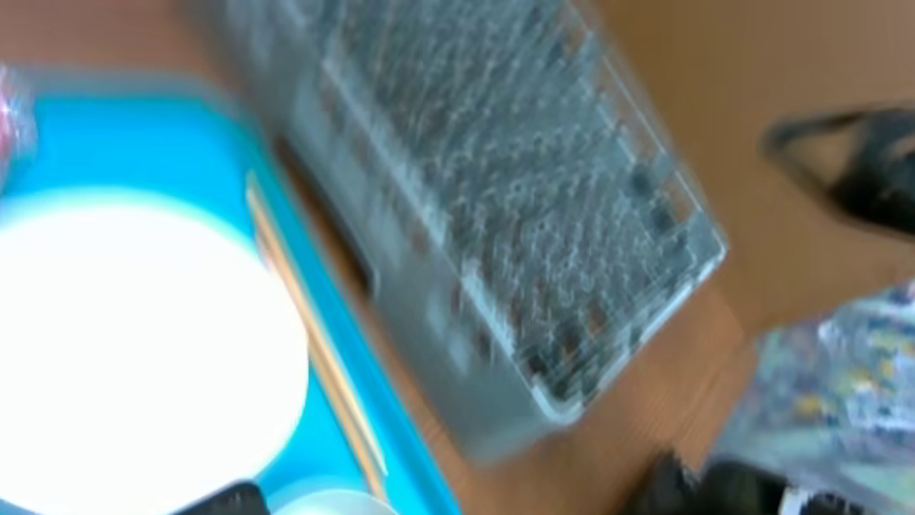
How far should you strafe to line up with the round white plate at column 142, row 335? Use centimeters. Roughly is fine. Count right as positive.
-23
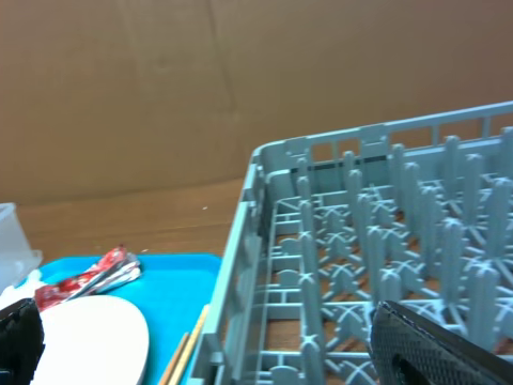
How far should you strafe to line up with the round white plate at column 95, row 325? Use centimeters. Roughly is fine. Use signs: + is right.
-12
